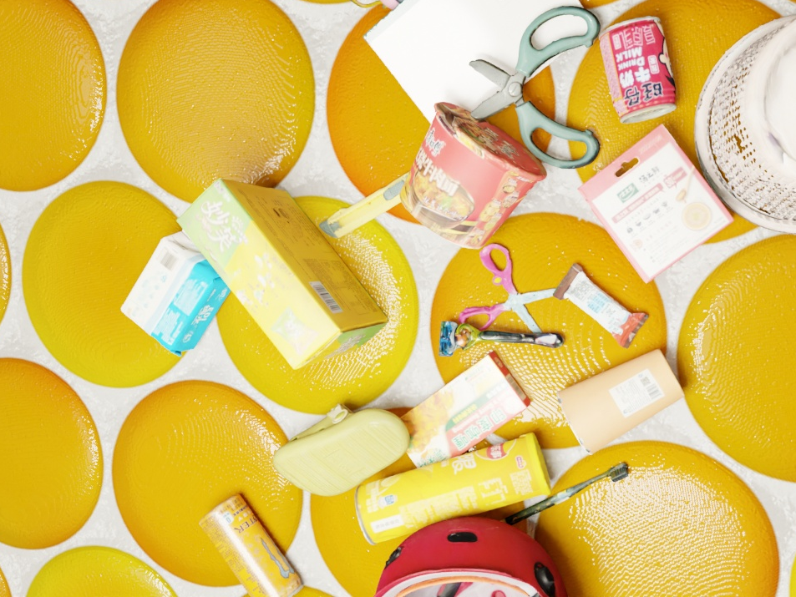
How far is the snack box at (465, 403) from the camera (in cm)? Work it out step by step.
Edge pixels: (407, 453), (513, 376)
Actual size parallel to the image plane ~ 15.4 cm
Apparent size = sqrt((513 - 407)**2 + (453 - 376)**2) = 131 px
Focal length ~ 770 px
Distance = focal length * actual size / apparent size = 770 * 15.4 / 131 = 90.5 cm
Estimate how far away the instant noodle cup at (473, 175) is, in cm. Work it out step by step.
Edge pixels: (435, 107), (545, 176)
Actual size parallel to the image plane ~ 14.0 cm
Apparent size = sqrt((545 - 435)**2 + (176 - 107)**2) = 130 px
Distance = focal length * actual size / apparent size = 770 * 14.0 / 130 = 82.9 cm
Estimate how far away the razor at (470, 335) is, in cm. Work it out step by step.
Edge pixels: (439, 338), (563, 338)
Actual size parallel to the image plane ~ 14.1 cm
Apparent size = 563 - 439 = 124 px
Distance = focal length * actual size / apparent size = 770 * 14.1 / 124 = 87.6 cm
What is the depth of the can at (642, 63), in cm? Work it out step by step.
Edge pixels: (627, 20), (648, 120)
Actual size parallel to the image plane ~ 10.6 cm
Apparent size = sqrt((648 - 627)**2 + (120 - 20)**2) = 102 px
Distance = focal length * actual size / apparent size = 770 * 10.6 / 102 = 80.0 cm
